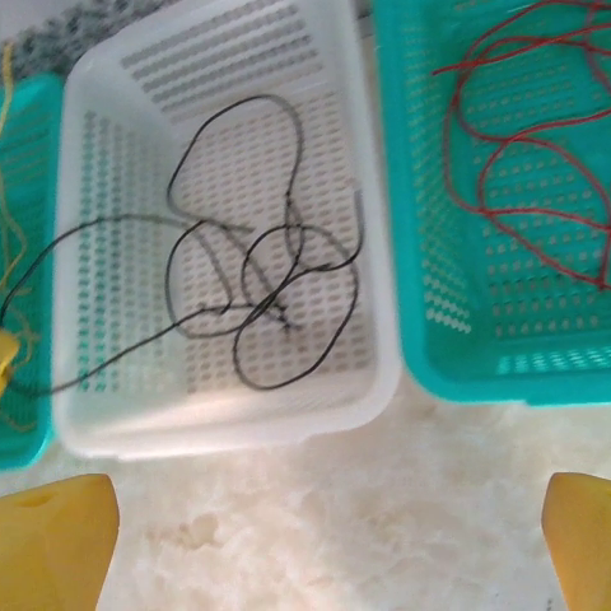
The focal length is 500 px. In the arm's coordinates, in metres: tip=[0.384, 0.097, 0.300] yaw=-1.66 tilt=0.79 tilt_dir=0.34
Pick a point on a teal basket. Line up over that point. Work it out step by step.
Teal basket: pixel (498, 327)
Going straight down, the gripper lands at: (484, 455)
Error right in the picture ≈ 0.017 m
Error up in the picture ≈ 0.090 m
Picture right, in the arm's axes = (cos(yaw), sin(yaw)) = (cos(-1.66), sin(-1.66)) = (-0.089, -0.996)
Picture up, in the arm's axes = (-sin(yaw), cos(yaw)) = (0.996, -0.089)
Move = error right × picture right + error up × picture up = 0.017 × (-0.089, -0.996) + 0.090 × (0.996, -0.089) = (0.088, -0.025) m
Target = tip + move = (0.384, 0.097) + (0.088, -0.025) = (0.472, 0.072) m
Length of the move = √(0.088² + (-0.025)²) = 0.091 m
Lined up before moving (within 0.02 m)? 0.091 ≥ 0.02, so no
